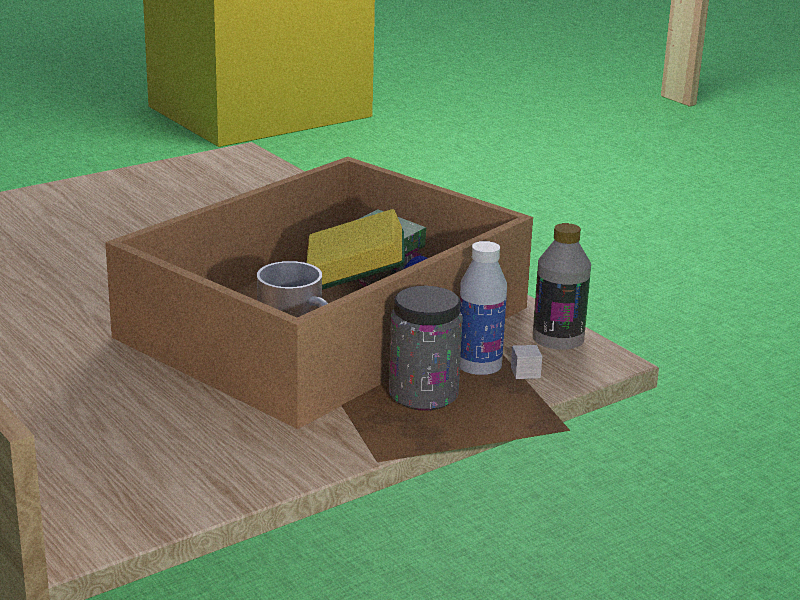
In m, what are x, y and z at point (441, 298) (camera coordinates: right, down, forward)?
(0.043, -0.002, 1.482)

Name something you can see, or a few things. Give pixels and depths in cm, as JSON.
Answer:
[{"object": "jar", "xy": [425, 348], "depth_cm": 146.3}, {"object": "bottle", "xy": [483, 311], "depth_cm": 154.3}]

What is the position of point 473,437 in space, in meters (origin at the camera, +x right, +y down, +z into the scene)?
(0.075, 0.141, 1.455)

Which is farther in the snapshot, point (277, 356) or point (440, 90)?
point (440, 90)

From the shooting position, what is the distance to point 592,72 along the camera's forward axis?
492.4 cm

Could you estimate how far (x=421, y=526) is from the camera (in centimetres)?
241.3

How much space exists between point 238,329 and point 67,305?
33.1 centimetres

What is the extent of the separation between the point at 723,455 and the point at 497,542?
20.91 inches

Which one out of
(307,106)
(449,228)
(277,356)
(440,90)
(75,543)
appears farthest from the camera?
(440,90)

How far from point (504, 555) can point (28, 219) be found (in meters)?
0.953

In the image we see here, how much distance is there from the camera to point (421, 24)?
17.889 feet

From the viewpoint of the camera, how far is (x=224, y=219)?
5.586 ft

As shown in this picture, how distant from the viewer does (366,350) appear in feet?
4.961

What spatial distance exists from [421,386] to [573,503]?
1080 millimetres

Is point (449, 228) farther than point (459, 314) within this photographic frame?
Yes

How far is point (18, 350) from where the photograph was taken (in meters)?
1.601

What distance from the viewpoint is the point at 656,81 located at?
15.902 ft

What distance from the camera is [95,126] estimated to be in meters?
4.257
